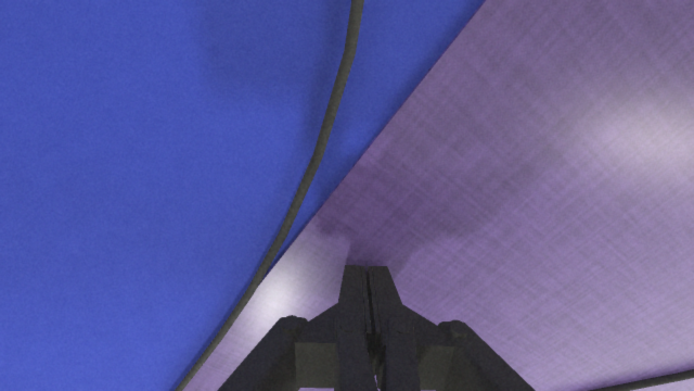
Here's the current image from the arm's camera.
<question>Compute the depth of the spot at pixel (x=28, y=26) in camera coordinates. No need to be exact.</question>
<answer>7 cm</answer>
<question>Depth to the spot at pixel (x=679, y=306), please. No need to be exact.</question>
<answer>11 cm</answer>
<question>Please verify whether the lens is less than 4 cm from the spot at pixel (x=591, y=67). Answer yes or no.</question>
<answer>no</answer>
<question>What distance is the spot at pixel (x=566, y=123) from the camera at? No need to be exact.</question>
<answer>8 cm</answer>
<question>Looking at this photo, what's the depth of the spot at pixel (x=68, y=253)? No need to be exact.</question>
<answer>10 cm</answer>
<question>Depth-wise, the spot at pixel (x=663, y=226) or the spot at pixel (x=619, y=25): which comes first?</question>
<answer>the spot at pixel (x=619, y=25)</answer>
